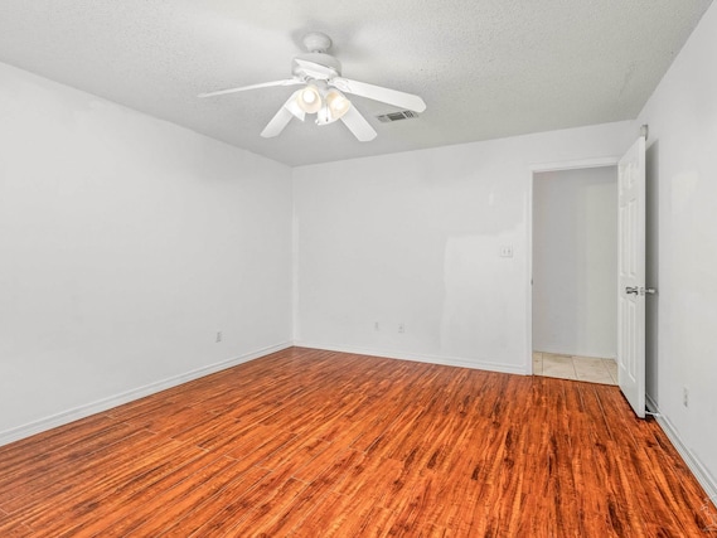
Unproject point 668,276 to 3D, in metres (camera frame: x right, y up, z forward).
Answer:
(2.07, -0.05, 2.47)

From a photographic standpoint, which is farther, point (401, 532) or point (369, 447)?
point (369, 447)

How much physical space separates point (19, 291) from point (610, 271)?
18.5ft

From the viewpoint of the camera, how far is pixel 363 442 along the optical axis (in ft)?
8.21

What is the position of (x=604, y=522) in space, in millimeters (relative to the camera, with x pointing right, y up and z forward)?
(1123, -1157, 1700)

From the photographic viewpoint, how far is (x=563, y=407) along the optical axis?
120 inches

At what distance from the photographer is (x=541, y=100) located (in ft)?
9.93

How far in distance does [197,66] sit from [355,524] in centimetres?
283

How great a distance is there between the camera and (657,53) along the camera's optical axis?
2292 millimetres

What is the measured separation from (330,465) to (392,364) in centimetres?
221

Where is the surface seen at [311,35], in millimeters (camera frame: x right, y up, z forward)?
(-257, 1290, 2103)

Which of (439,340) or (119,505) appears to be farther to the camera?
(439,340)

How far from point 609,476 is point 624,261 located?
190 centimetres

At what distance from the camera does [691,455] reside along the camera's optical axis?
81.9 inches

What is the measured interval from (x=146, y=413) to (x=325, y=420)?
4.65 feet

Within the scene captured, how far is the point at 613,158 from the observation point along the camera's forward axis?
361cm

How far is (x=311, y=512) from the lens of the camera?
1.81 metres

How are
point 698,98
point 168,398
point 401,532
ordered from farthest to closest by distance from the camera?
point 168,398
point 698,98
point 401,532

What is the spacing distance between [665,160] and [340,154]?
320 cm

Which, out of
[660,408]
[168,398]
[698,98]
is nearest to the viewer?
[698,98]

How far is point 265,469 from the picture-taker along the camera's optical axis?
2.20m

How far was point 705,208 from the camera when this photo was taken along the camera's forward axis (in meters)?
1.94

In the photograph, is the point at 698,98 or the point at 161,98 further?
the point at 161,98
